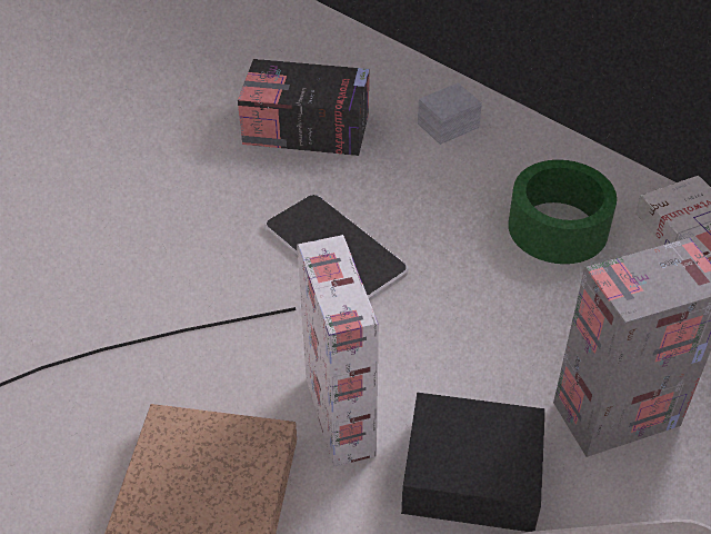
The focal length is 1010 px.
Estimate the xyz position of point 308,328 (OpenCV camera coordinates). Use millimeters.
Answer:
(-38, 49, 808)

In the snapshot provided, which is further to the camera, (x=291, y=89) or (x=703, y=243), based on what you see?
(x=291, y=89)

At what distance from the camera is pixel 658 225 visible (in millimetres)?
1005

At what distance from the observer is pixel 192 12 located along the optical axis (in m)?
1.300

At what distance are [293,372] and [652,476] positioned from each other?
1.040ft

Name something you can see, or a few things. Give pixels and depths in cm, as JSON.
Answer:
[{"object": "block", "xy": [449, 112], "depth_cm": 109.8}, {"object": "box", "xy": [679, 213], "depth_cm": 99.9}, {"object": "phone", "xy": [329, 223], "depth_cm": 101.9}]

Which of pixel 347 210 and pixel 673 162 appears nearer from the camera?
pixel 347 210

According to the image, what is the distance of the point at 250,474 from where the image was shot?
2.609 ft

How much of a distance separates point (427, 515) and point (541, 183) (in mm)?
386

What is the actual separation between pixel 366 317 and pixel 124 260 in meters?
0.365

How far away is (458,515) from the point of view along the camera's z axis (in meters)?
0.789

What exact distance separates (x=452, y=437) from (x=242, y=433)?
170 mm

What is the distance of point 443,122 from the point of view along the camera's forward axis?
3.593ft

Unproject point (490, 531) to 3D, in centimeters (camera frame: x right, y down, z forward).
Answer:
(10.6, 20.7, 79.1)

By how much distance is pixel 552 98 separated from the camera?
1350 mm

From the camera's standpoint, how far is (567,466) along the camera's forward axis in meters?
0.831

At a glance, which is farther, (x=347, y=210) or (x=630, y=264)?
(x=347, y=210)

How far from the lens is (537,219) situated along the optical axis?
3.159ft
